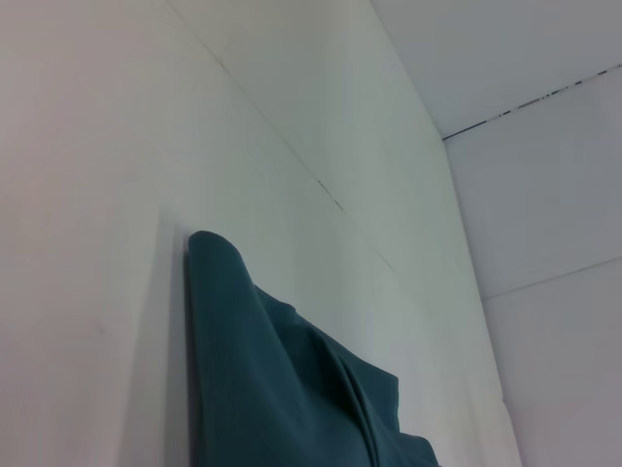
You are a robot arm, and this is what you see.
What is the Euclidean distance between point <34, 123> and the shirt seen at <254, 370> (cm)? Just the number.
13.8

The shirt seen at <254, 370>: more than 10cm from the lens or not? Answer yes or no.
yes

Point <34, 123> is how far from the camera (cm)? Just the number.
23.6

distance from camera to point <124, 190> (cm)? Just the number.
27.1

